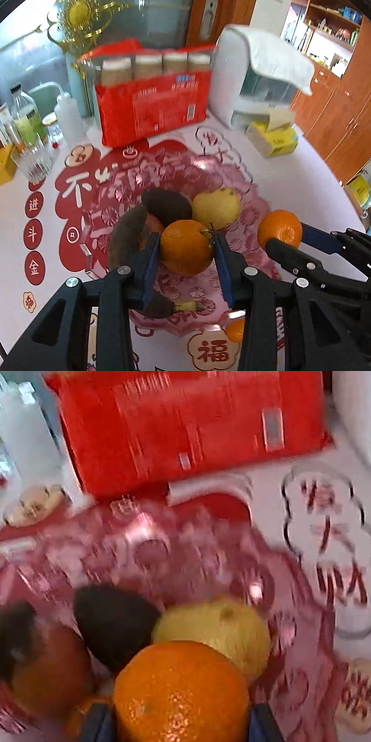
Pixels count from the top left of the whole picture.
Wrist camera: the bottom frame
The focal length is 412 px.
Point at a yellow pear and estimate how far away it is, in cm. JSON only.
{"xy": [212, 629], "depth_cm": 22.4}
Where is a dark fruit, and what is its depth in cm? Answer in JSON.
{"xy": [110, 626], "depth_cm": 27.5}
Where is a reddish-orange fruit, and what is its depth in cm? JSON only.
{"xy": [50, 674], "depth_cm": 25.1}
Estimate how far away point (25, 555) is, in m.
0.31
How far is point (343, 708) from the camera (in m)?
0.27
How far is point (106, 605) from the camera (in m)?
0.28
